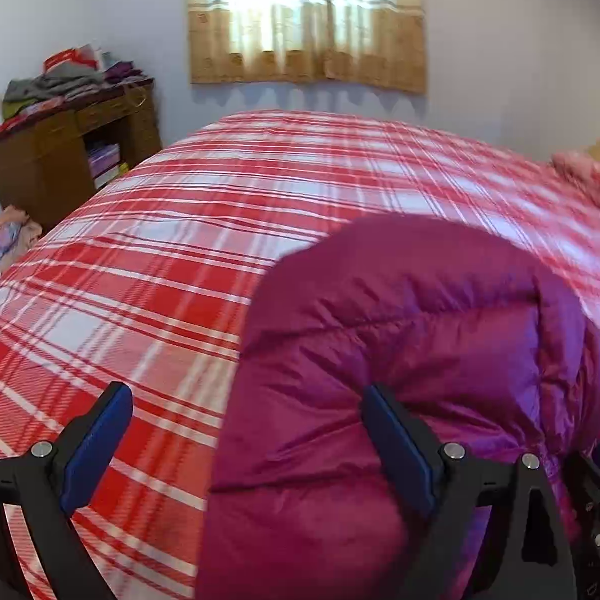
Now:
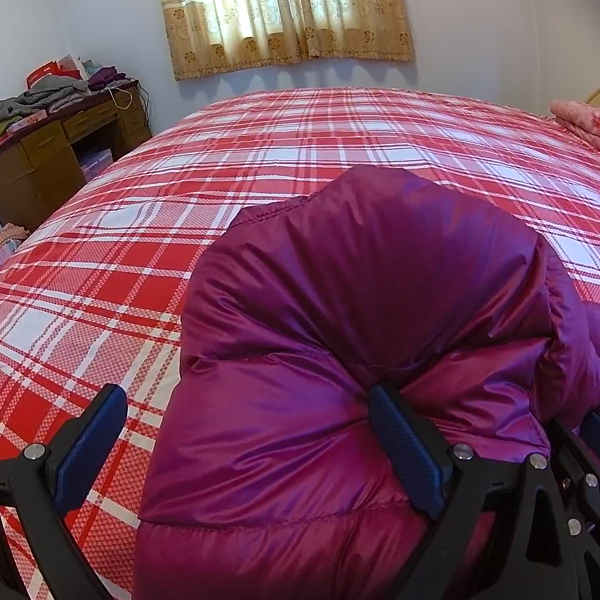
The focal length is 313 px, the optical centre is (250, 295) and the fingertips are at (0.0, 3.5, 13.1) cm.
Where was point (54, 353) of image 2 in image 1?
[106, 357]
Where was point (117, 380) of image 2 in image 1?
[171, 386]
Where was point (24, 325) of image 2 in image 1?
[67, 325]
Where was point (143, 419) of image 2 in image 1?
[205, 420]
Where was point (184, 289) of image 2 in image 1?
[233, 311]
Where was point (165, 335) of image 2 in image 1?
[216, 350]
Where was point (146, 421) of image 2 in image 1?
[208, 422]
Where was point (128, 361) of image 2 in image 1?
[182, 370]
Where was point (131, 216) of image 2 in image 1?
[168, 231]
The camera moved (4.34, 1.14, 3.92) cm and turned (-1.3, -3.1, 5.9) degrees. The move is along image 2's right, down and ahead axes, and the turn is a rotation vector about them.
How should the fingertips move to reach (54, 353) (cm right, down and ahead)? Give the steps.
In image 1: (106, 357)
Lens distortion: too large to triangulate
Estimated depth ≈ 18.1 cm
Right of the camera ≈ -13.4 cm
Down from the camera ≈ 4.0 cm
Offset = (right, down, depth) - fingertips = (-13.4, 4.0, 18.1) - (0.0, 3.5, 13.1) = (-13.4, 0.5, 5.0) cm
Is that point where the fingertips would close? no
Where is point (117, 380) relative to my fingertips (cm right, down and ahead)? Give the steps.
In image 1: (171, 386)
Lens distortion: too large to triangulate
Estimated depth ≈ 16.0 cm
Right of the camera ≈ -7.5 cm
Down from the camera ≈ 4.7 cm
Offset = (right, down, depth) - fingertips = (-7.5, 4.7, 16.0) - (0.0, 3.5, 13.1) = (-7.5, 1.2, 2.9) cm
Is that point where the fingertips would close? no
